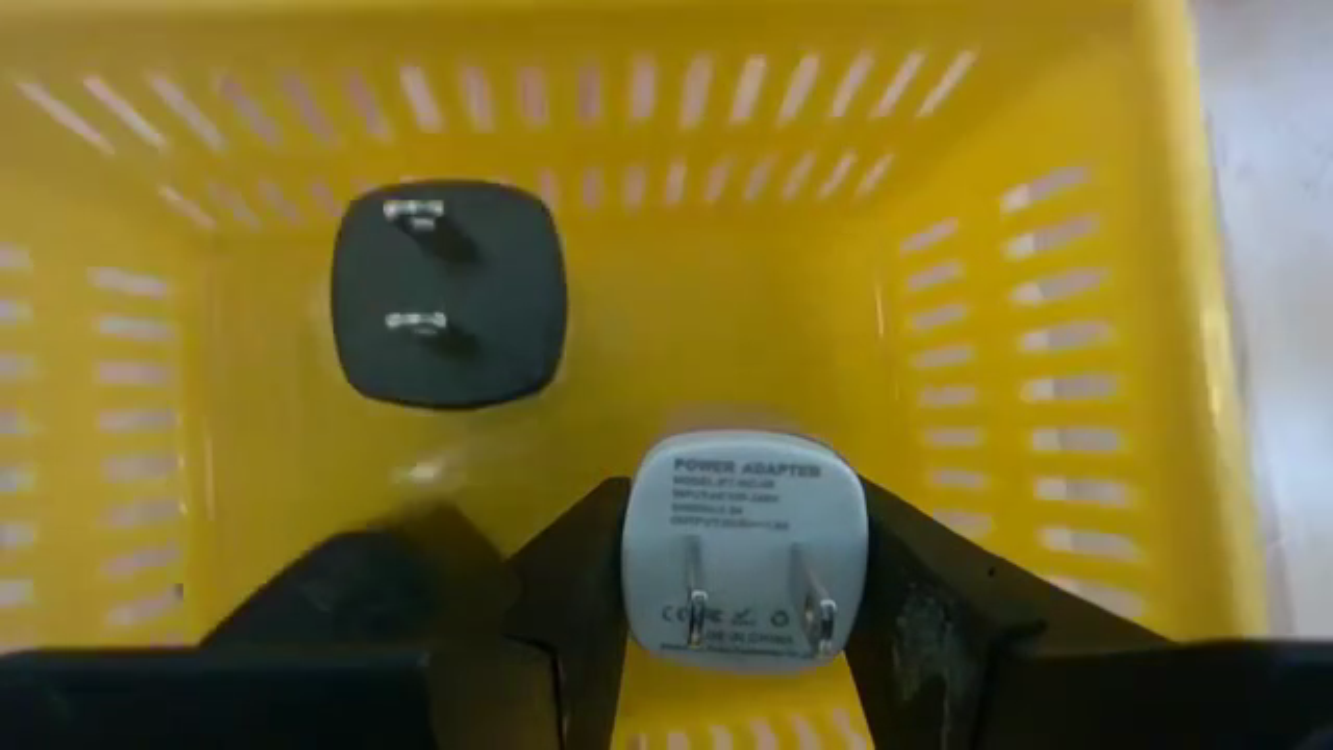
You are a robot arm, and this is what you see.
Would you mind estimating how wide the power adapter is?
Something like 3.0 centimeters.
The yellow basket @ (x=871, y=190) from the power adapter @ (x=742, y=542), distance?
Roughly 7.2 centimeters.
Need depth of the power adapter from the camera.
Roughly 8.0 centimeters from the viewpoint.
